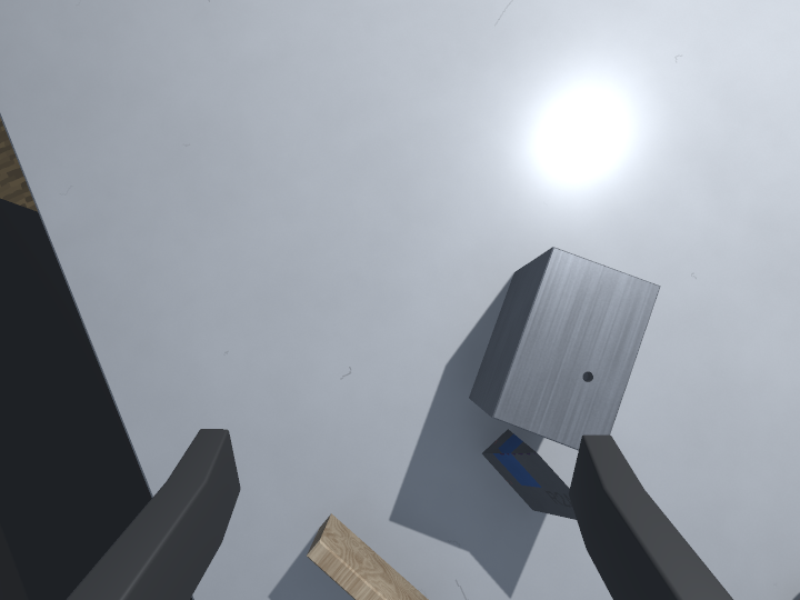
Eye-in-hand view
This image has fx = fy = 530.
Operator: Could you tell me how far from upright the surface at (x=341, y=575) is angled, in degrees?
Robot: 90
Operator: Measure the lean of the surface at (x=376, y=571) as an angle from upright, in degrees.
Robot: 0
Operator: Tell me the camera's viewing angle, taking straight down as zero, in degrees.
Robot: 5
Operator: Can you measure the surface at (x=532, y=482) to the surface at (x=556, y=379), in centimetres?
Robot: 7
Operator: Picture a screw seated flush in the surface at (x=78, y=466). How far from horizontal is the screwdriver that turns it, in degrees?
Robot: 0
